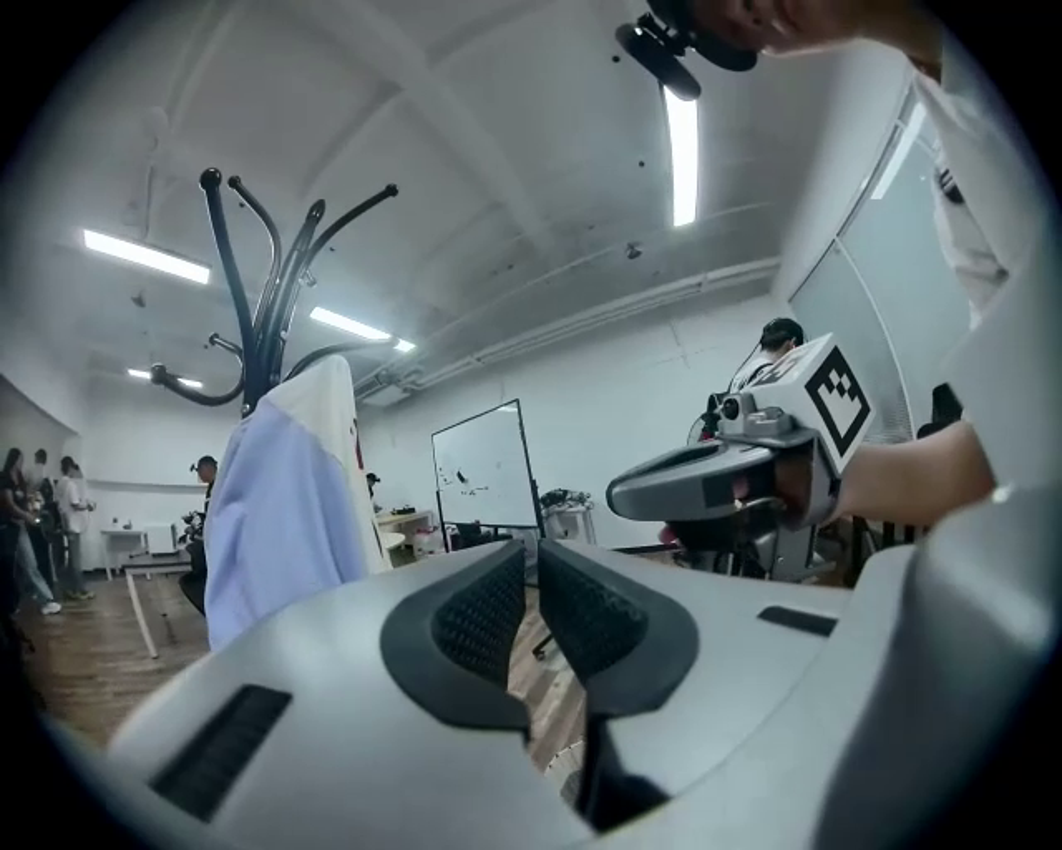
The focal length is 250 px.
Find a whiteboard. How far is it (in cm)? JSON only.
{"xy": [482, 455], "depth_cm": 193.6}
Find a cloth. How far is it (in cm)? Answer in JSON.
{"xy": [316, 508], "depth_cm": 16.3}
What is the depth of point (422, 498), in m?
4.039
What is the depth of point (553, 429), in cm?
316.1
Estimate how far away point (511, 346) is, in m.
2.998
